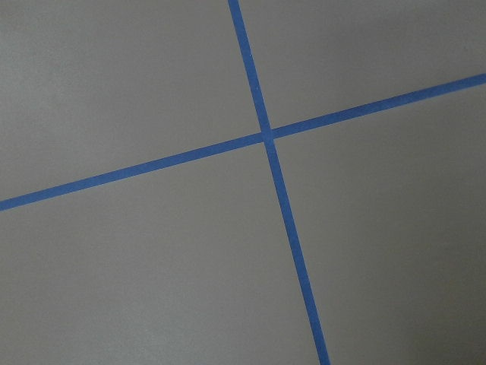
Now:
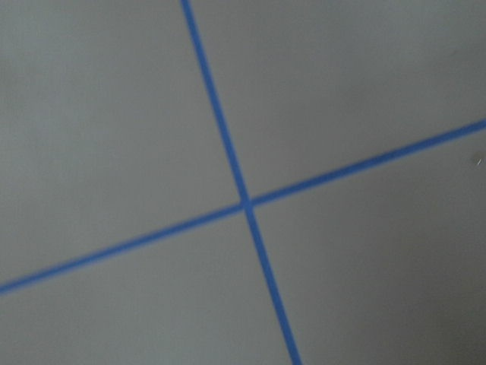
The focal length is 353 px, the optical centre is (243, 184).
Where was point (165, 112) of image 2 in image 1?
out of view
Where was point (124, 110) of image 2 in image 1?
out of view
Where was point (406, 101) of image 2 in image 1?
out of view
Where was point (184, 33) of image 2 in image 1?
out of view
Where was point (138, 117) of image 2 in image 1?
out of view
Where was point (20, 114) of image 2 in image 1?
out of view
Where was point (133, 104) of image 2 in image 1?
out of view
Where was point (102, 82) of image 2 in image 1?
out of view
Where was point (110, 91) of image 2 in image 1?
out of view
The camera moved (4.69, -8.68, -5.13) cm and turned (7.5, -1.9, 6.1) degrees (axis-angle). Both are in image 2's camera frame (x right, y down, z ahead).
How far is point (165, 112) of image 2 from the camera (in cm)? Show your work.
Match in image 1: out of view, so can't triangulate
Depth by eye ≈ 39.9 cm
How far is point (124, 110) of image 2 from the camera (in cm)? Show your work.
Match in image 1: out of view, so can't triangulate
Depth by eye ≈ 40.4 cm
